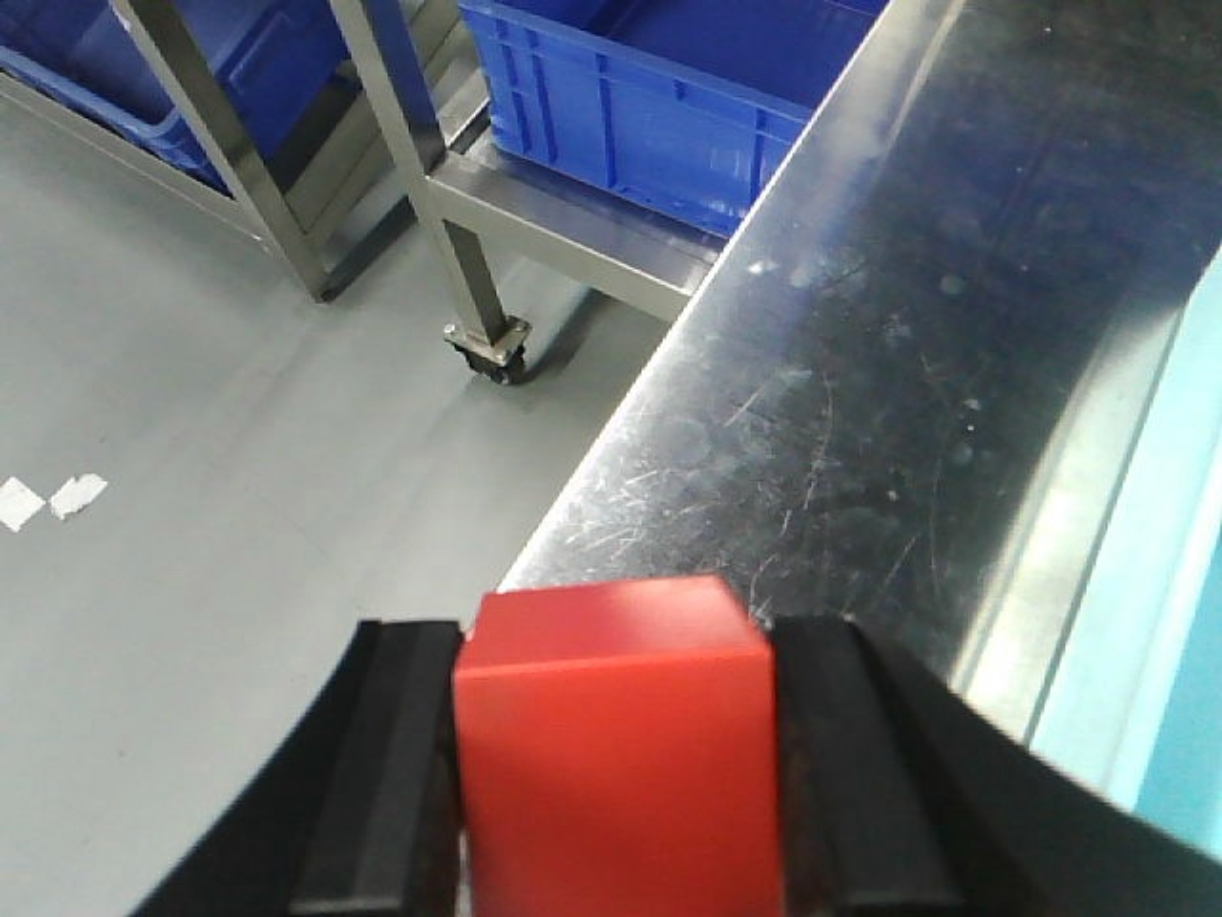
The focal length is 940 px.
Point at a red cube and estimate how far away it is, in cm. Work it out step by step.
Location: (617, 707)
Endpoints: (461, 758), (774, 745)
Span in the image = √((774 − 461)² + (758 − 745)²) = 313 px
Physical span ≈ 3.3 cm
Depth = focal length × physical span ÷ span in the image = 940 × 3.3 ÷ 313 = 9.9 cm
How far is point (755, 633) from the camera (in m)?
0.10
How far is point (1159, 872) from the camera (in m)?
0.07
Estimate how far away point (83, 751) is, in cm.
106.6
